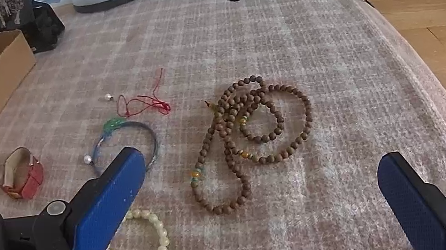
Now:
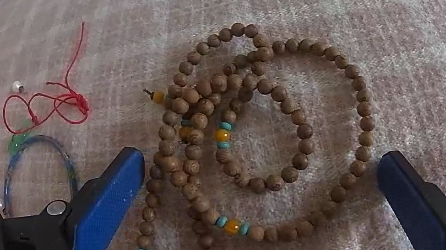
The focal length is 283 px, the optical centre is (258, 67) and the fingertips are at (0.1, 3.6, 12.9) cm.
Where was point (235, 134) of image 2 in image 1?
[249, 122]
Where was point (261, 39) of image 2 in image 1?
[263, 83]
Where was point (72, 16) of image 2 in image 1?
[150, 63]
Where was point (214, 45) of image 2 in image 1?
[241, 85]
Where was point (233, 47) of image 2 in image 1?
[250, 86]
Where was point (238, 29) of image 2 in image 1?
[253, 78]
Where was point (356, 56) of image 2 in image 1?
[308, 93]
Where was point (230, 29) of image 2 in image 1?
[248, 78]
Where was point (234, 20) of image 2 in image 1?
[250, 75]
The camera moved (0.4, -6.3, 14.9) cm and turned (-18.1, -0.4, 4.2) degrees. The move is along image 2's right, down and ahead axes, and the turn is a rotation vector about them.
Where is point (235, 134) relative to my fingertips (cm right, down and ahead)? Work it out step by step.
Same point in image 1: (249, 122)
Lens distortion: small
With the camera's turn undone = (249, 122) rotated by (18.1, 0.4, -4.2) degrees = (252, 32)
Shift in y = 32 - 134 = -102 px
Pixels from centre = 32 - 67 = -35 px
Depth = (focal length * move down - pixels from centre * move ahead) / shift = (283 * (-6.3) - (-35) * 14.9) / (-102) = (-1782.9 - (-521.5)) / (-102) = -1261.4 / (-102) = 12.4 cm
Right of the camera = (x - centre x) * depth / focal length = (235 - 258) * 12.4 / 283 = -1.0 cm
Down from the camera = (y - centre y) * depth / focal length = (134 - 67) * 12.4 / 283 = 2.9 cm
From the fingertips = (right, down, depth) - fingertips = (-1.0, 2.9, 12.4) - (0.1, 3.6, 12.9) = (-1.1, -0.7, -0.5) cm
Between the fingers? yes
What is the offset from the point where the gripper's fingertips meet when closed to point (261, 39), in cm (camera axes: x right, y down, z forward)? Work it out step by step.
Same point in image 1: (263, 83)
Lens distortion: small
With the camera's turn undone = (263, 83) rotated by (18.1, 0.4, -4.2) degrees = (263, -9)
Shift in y = -9 - 39 = -48 px
Pixels from centre = -9 - 67 = -76 px
Depth = (focal length * move down - pixels from centre * move ahead) / shift = (283 * (-6.3) - (-76) * 14.9) / (-48) = (-1782.9 - (-1132.4)) / (-48) = -650.5 / (-48) = 13.6 cm
Right of the camera = (x - centre x) * depth / focal length = (261 - 258) * 13.6 / 283 = 0.1 cm
Down from the camera = (y - centre y) * depth / focal length = (39 - 67) * 13.6 / 283 = -1.3 cm
From the fingertips = (right, down, depth) - fingertips = (0.1, -1.3, 13.6) - (0.1, 3.6, 12.9) = (0.0, -4.9, 0.7) cm
Between the fingers? no
